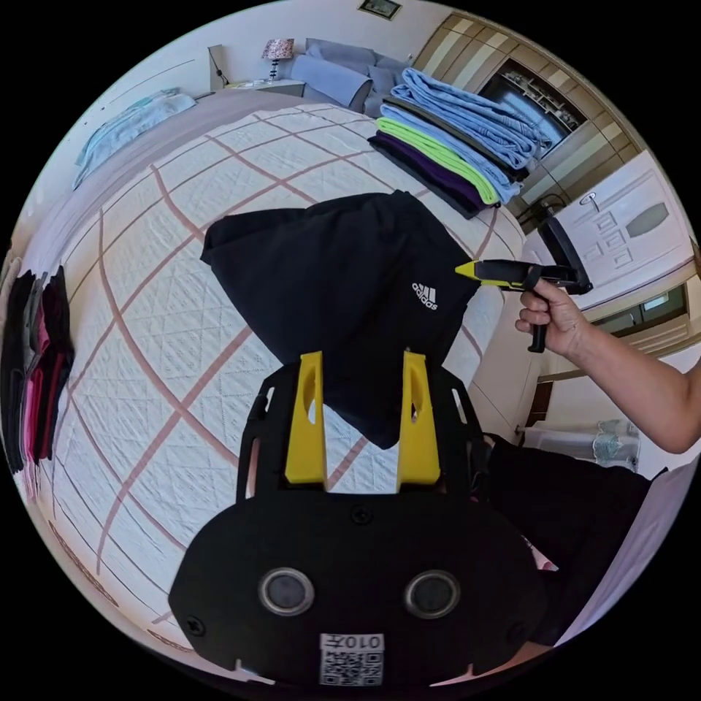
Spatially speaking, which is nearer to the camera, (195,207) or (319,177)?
(195,207)

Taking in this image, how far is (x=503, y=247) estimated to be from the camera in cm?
41.8

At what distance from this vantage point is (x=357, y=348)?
0.218 meters

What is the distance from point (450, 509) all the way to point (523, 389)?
1640mm

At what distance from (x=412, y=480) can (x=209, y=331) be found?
0.260 metres

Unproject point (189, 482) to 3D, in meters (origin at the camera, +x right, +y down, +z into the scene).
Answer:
(-0.197, 0.151, 0.170)

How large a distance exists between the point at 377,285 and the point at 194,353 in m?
0.236

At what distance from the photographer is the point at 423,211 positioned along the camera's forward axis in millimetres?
300

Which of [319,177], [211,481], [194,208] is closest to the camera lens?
[211,481]

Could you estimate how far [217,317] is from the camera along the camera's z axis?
0.719 feet

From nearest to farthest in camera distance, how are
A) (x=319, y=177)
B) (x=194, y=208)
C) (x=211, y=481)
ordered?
1. (x=211, y=481)
2. (x=194, y=208)
3. (x=319, y=177)

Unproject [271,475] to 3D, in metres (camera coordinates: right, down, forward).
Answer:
(-0.028, 0.041, 0.060)

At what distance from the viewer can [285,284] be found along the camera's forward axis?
0.673 feet

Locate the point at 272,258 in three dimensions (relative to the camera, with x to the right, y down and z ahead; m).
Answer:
(-0.095, -0.116, 0.213)

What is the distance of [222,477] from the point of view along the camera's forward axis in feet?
0.600

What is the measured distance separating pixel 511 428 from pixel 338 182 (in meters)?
1.526

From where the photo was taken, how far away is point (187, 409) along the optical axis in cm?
18.9

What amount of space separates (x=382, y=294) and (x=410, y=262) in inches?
2.91

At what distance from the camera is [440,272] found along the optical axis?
0.884ft

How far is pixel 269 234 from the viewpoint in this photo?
22.5cm

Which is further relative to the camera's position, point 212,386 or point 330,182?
point 330,182

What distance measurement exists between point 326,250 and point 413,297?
0.124 m
